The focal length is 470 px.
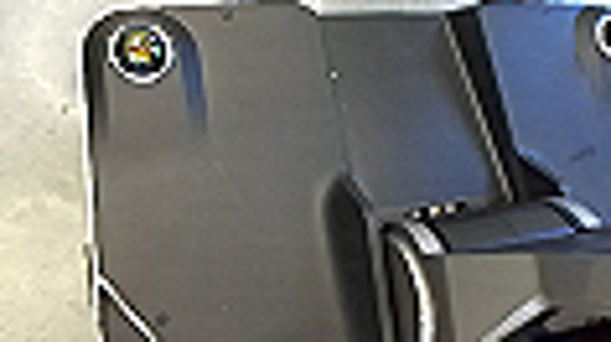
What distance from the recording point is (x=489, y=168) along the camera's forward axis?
521mm

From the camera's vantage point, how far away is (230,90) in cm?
44.8

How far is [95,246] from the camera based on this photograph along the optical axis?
0.395 metres

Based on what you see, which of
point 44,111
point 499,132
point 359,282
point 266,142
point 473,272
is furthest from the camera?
point 44,111

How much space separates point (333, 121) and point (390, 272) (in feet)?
0.515

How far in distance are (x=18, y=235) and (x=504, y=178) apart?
650mm

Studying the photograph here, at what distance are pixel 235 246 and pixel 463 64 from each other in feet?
1.146

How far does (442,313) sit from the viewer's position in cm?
33.5

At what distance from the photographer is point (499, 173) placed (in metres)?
0.517

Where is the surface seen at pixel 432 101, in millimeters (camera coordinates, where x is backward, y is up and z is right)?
(-536, 80, 146)

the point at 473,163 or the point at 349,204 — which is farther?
the point at 473,163

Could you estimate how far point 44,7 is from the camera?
28.38 inches

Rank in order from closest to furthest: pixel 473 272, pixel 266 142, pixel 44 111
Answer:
pixel 473 272
pixel 266 142
pixel 44 111

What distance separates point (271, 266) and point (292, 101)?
0.522ft

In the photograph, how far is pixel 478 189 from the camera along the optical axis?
20.08 inches

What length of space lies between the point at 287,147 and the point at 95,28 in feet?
0.656

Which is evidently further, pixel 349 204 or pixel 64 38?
pixel 64 38

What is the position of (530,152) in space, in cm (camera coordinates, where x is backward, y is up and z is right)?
(-50.4, 2.0, 24.7)

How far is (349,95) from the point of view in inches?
20.27

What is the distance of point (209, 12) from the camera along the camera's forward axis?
1.523 feet

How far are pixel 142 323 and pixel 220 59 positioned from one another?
0.245m

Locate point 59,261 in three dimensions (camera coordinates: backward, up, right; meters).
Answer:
(-0.683, -0.130, -0.349)

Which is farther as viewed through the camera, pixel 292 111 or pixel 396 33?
pixel 396 33
